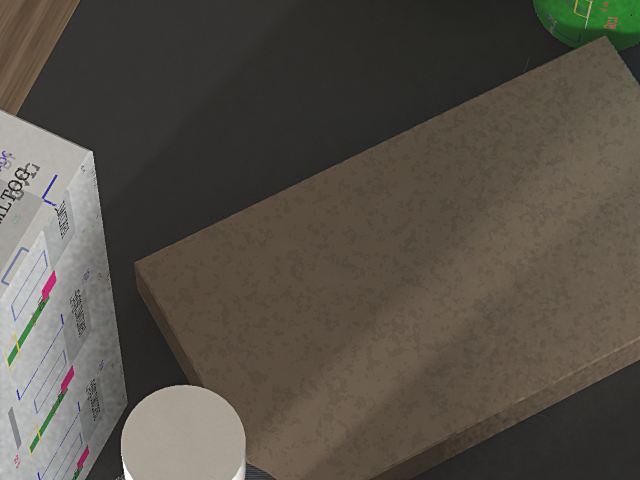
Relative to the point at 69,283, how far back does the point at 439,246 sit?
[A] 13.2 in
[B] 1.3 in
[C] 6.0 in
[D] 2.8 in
C
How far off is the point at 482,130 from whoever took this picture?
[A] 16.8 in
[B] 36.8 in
B
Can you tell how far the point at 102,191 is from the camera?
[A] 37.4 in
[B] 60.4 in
A
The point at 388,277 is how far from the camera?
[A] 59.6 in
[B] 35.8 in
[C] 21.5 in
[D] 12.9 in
B
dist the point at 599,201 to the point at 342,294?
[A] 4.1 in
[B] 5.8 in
A
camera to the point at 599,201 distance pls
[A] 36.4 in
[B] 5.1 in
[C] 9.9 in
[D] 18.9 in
A
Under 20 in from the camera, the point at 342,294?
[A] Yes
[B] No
B
